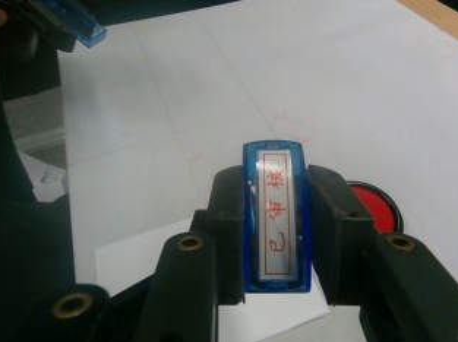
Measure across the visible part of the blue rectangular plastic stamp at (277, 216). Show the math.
Physical size ≈ 4.4 cm
Opposite edges: (276, 140), (278, 291)
Size in the image = sqrt((278 - 276)^2 + (291 - 140)^2) = 151 px
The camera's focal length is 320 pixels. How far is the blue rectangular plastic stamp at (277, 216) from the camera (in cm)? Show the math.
Distance from the camera = focal length * physical size / size in the image = 320 * 4.4 / 151 = 9.3 cm
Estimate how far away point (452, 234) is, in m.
0.249
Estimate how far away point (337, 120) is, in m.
0.331
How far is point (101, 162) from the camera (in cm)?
30.5
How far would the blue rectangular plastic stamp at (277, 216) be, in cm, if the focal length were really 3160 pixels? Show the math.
Distance from the camera = focal length * physical size / size in the image = 3160 * 4.4 / 151 = 92.1 cm
